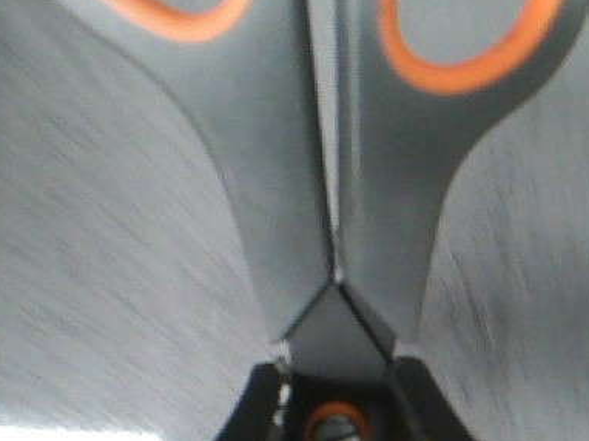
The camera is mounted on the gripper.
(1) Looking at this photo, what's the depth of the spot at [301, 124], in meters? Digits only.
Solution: 0.093
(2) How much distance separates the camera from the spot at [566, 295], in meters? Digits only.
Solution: 0.314
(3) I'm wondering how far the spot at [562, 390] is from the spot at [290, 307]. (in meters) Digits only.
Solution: 0.238
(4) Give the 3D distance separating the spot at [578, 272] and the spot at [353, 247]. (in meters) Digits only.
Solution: 0.242
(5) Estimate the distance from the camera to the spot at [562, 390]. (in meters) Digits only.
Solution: 0.308
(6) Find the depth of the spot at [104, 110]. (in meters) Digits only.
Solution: 0.321
